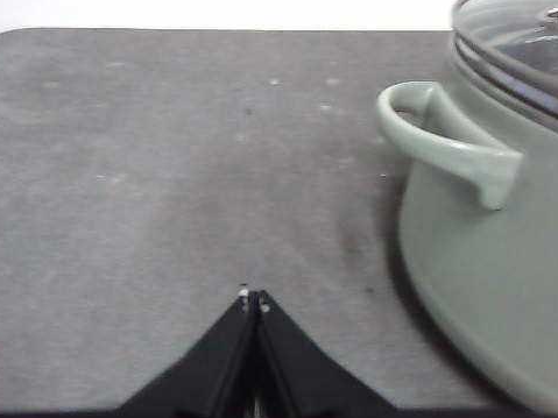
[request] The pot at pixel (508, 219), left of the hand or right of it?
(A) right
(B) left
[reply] (A) right
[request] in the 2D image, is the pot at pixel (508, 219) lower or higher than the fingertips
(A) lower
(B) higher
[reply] (B) higher
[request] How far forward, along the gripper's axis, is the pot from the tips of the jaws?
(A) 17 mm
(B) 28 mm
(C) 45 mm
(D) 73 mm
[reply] (D) 73 mm
